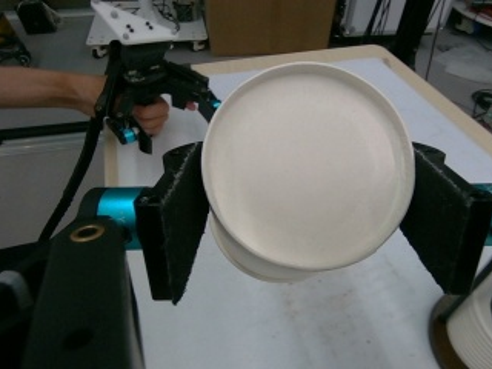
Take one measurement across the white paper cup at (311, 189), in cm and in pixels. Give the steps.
True size ~ 5.9 cm
Endpoints: (290, 65), (326, 270)
Apparent size = sqrt((326 - 290)**2 + (270 - 65)**2) = 208 px
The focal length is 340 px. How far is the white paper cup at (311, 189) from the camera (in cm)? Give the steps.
Depth = focal length * true size / apparent size = 340 * 5.9 / 208 = 9.6 cm
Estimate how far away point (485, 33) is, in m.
2.597
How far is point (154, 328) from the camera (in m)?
0.293
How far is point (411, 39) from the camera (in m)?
1.393
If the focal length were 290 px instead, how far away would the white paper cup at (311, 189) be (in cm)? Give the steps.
Depth = focal length * true size / apparent size = 290 * 5.9 / 208 = 8.2 cm
